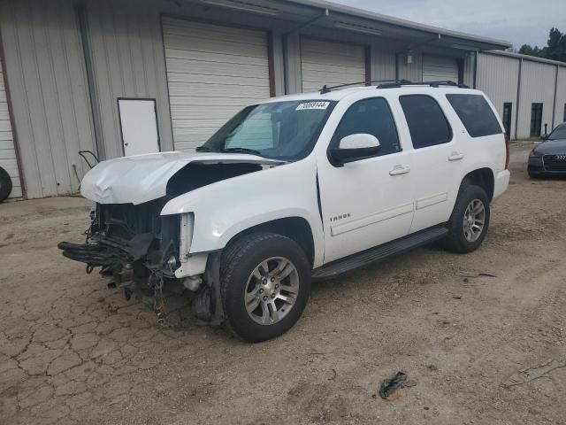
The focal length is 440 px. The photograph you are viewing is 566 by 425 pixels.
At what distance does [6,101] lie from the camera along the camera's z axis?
9.20 metres

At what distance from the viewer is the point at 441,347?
315 cm

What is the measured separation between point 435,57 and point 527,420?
20.0m

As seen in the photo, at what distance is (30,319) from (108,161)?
5.09 ft

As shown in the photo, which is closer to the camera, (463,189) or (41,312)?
(41,312)

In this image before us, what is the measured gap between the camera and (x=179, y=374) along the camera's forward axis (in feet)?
9.72

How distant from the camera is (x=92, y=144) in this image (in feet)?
34.2

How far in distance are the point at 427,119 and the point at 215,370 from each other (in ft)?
11.0

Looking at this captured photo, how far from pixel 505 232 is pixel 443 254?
160cm

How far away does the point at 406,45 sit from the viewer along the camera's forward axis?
17734 millimetres

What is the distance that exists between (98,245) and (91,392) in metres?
1.21

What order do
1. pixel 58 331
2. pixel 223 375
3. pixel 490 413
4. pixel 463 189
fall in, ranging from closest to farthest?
pixel 490 413
pixel 223 375
pixel 58 331
pixel 463 189

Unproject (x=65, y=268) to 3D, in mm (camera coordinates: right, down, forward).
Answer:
(-2561, 663, 5191)

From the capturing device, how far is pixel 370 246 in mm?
4113

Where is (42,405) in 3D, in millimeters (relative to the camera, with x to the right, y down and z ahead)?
(-1469, 1172, 2682)

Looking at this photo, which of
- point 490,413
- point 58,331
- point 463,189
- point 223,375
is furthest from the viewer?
point 463,189

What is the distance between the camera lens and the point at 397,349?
3162mm

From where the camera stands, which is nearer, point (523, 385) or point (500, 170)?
point (523, 385)

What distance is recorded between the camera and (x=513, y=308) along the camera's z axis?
3766mm

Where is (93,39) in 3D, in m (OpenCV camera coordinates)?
(-4.34, -3.96, 10.07)

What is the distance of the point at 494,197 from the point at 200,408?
4.62 metres

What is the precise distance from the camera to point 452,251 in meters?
5.32

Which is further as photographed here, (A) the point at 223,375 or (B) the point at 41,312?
(B) the point at 41,312
